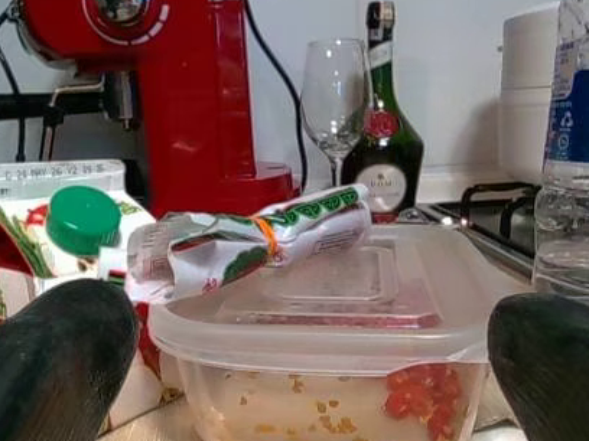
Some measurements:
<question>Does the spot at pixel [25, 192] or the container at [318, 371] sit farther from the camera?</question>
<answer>The spot at pixel [25, 192]</answer>
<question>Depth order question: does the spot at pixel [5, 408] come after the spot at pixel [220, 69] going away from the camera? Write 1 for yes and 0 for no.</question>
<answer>0</answer>
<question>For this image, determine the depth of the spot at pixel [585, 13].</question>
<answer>237 mm</answer>
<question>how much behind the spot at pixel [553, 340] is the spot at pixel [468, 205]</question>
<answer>550 mm</answer>
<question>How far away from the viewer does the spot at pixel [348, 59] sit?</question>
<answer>635 mm</answer>
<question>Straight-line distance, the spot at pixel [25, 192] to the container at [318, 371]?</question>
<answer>137 mm</answer>
